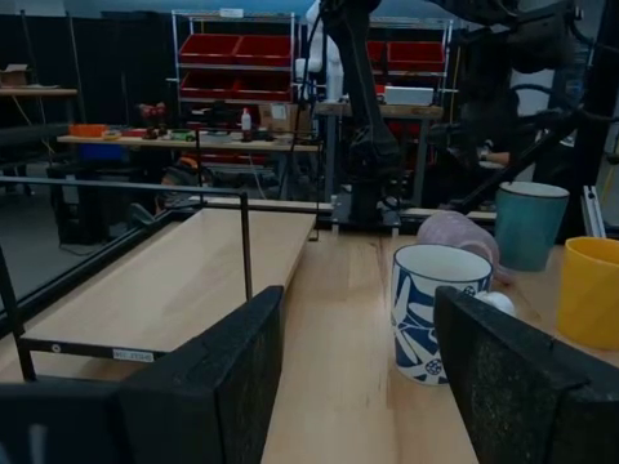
<question>The point at (261, 413) is how far from the camera? [mm] Number only.</question>
<answer>82</answer>
<question>The point at (161, 241) is how far from the camera? [mm] Number only.</question>
<answer>568</answer>
<question>The point at (48, 219) is how far from the camera? [mm] Number only.</question>
<answer>3942</answer>
<question>The point at (151, 178) is how far from the camera? [mm] Number only.</question>
<answer>3398</answer>
<question>The point at (110, 326) is how far from the camera? [mm] Number only.</question>
<answer>370</answer>
<question>The point at (557, 250) is how far from the camera? [mm] Number only.</question>
<answer>686</answer>
<question>The point at (110, 326) to the point at (151, 178), how far? [mm] Number only.</question>
<answer>3257</answer>
